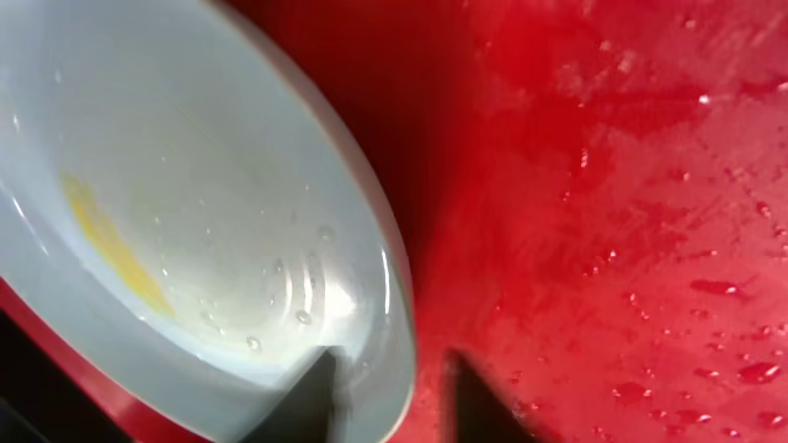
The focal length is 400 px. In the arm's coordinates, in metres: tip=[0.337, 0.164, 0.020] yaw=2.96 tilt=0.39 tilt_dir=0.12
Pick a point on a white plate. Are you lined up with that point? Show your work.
White plate: pixel (203, 259)
Where the gripper would land: (423, 298)
Gap right in the picture ≈ -0.083 m
Gap up in the picture ≈ -0.008 m, after correcting for the viewing angle (in raw pixels, the point is above the landing spot)
Picture right, in the arm's axes = (cos(yaw), sin(yaw)) = (cos(2.96), sin(2.96)) = (-0.984, 0.181)
Picture up, in the arm's axes = (-sin(yaw), cos(yaw)) = (-0.181, -0.984)
Move = gap right · picture right + gap up · picture up = -0.083 · (-0.984, 0.181) + (-0.008) · (-0.181, -0.984) = (0.083, -0.007) m
Goal = tip + move = (0.337, 0.164) + (0.083, -0.007) = (0.420, 0.157) m
Length of the move = √(0.083² + (-0.007)²) = 0.083 m
Lined up (within 0.02 m)? 0.083 ≥ 0.02, so no
